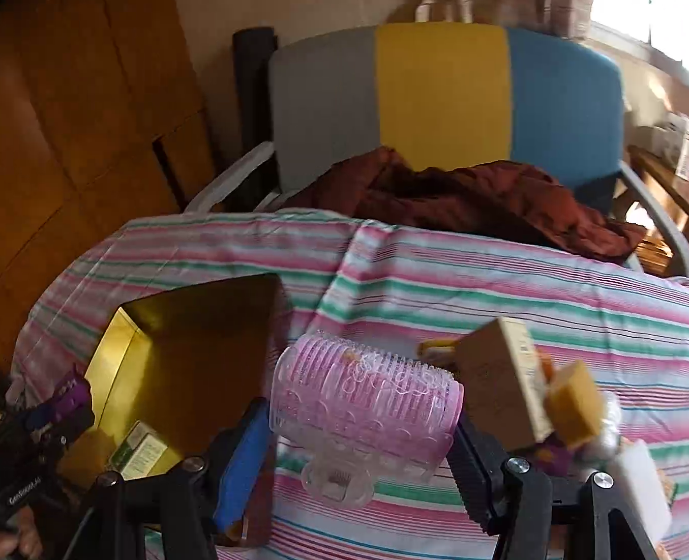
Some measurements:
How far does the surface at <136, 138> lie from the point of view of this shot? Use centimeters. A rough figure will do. 92 centimeters.
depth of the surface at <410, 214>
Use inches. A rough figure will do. 20 inches.
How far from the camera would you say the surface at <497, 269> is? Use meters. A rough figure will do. 0.37 meters.
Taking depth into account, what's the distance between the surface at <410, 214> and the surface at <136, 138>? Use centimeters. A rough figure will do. 109 centimeters.
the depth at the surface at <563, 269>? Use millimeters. 356 millimeters.
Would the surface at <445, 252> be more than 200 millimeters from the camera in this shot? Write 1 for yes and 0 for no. 1
